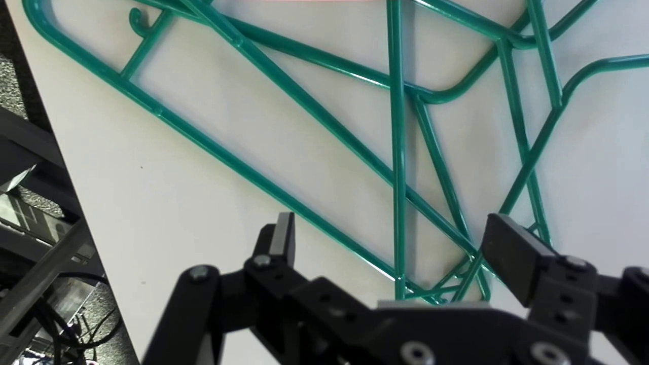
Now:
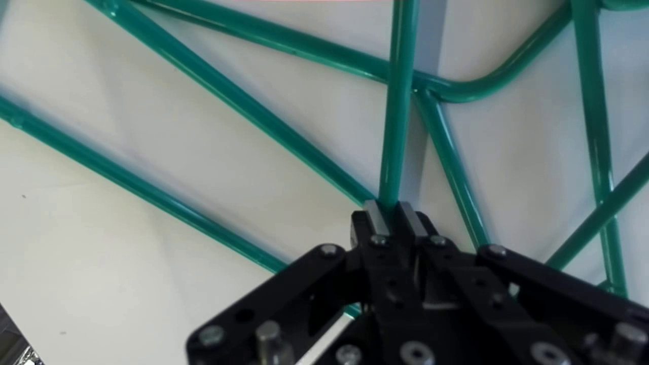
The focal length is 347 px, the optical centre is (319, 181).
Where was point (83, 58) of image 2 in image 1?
[208, 72]
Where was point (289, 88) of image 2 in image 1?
[334, 93]
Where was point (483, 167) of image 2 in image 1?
[452, 146]
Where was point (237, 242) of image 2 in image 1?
[292, 200]
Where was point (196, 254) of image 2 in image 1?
[260, 211]
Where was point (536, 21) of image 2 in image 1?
[479, 56]
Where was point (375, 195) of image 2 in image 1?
[387, 165]
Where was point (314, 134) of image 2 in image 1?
[348, 123]
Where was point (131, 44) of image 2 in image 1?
[240, 64]
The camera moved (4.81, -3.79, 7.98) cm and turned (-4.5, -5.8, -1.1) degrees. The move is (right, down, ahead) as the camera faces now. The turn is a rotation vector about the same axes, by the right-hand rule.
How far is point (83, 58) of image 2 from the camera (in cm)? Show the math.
Same point in image 1: (208, 72)
Lens distortion: small
With the camera's turn undone = (208, 72) rotated by (4.5, 5.8, 1.1) degrees = (245, 43)
Parallax in x = 245 - 83 = 162 px
Pixels from centre = 245 - 319 = -74 px
Depth = (focal length * move right - pixels from centre * move ahead) / parallax = (347 * 4.81 - (-74) * 7.98) / 162 = (1669.07 - (-590.52)) / 162 = 2259.59 / 162 = 13.9 cm
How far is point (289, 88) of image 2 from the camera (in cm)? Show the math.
Same point in image 1: (334, 93)
Lens distortion: small
With the camera's turn undone = (334, 93) rotated by (4.5, 5.8, 1.1) degrees = (372, 63)
Parallax in x = 372 - 289 = 83 px
Pixels from centre = 372 - 319 = 53 px
Depth = (focal length * move right - pixels from centre * move ahead) / parallax = (347 * 4.81 - 53 * 7.98) / 83 = (1669.07 - 422.94) / 83 = 1246.13 / 83 = 15.0 cm
